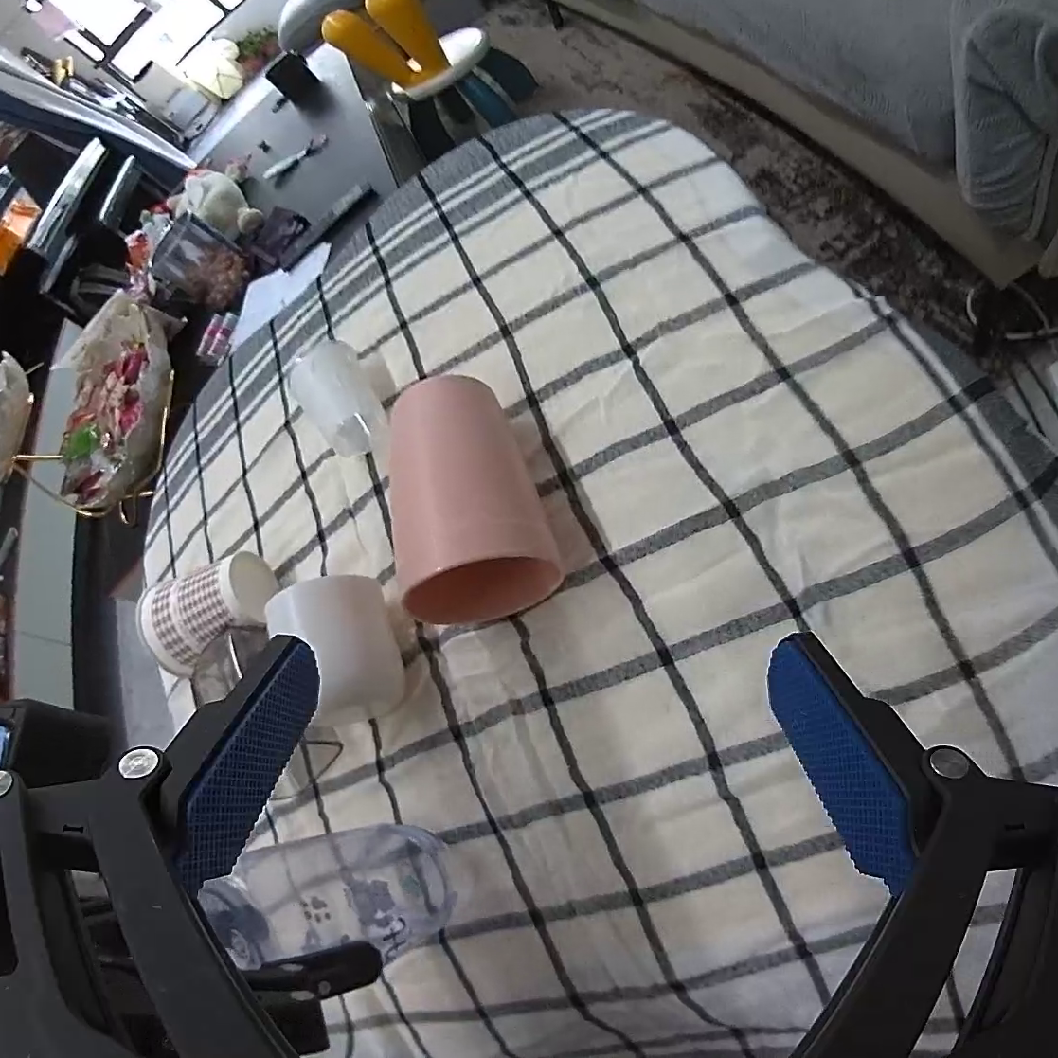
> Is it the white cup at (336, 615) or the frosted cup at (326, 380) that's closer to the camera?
The white cup
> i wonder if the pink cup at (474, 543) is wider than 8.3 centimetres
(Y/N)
N
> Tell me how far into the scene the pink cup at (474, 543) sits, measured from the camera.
22.7 centimetres
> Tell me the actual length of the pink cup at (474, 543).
12.2 centimetres
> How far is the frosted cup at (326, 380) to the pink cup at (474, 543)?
18.2 centimetres
